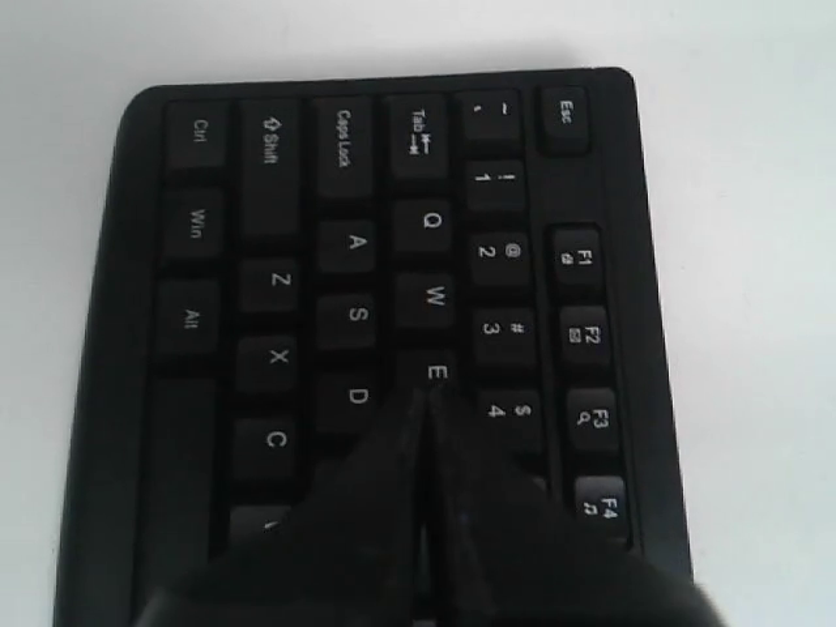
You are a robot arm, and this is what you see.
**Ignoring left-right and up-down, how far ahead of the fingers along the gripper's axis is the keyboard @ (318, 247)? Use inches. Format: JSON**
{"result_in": 2.1}

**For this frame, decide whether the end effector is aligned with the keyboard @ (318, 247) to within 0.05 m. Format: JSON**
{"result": true}

